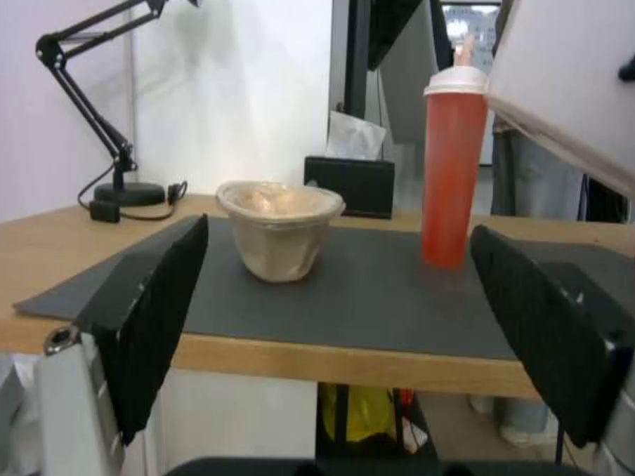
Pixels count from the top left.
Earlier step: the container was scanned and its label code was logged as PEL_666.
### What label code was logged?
PEL_666

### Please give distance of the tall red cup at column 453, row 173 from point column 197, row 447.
0.995 m.

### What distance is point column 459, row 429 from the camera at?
1.476 m.

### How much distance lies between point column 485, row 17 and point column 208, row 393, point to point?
2.774 m.

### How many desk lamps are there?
One

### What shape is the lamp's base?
Round and flat

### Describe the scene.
A wooden table with a dark grey mat holds a pale bowl-like container and a tall red bottle with a white top. A black desk lamp and a black box stand towards the back, against a white wall or panel. Two black gripper fingers frame the view from either side.

